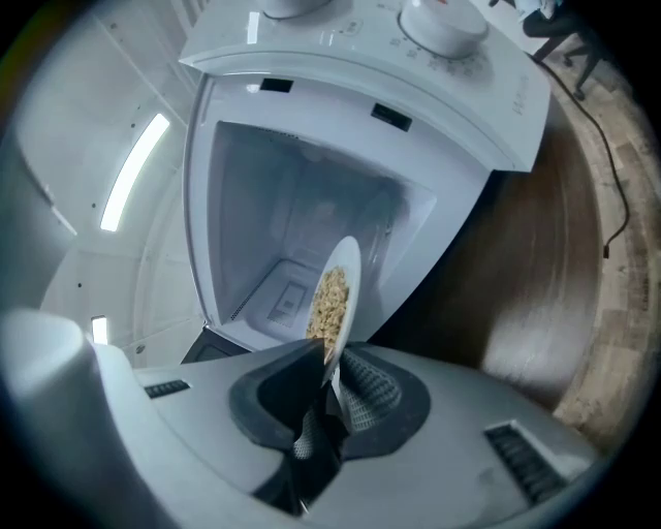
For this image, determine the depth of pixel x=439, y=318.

Roughly 11.7 cm.

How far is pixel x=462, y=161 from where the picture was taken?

Roughly 7.4 cm.

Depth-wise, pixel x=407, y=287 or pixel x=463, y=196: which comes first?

Pixel x=463, y=196.

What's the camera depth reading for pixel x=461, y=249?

Roughly 11.5 cm.

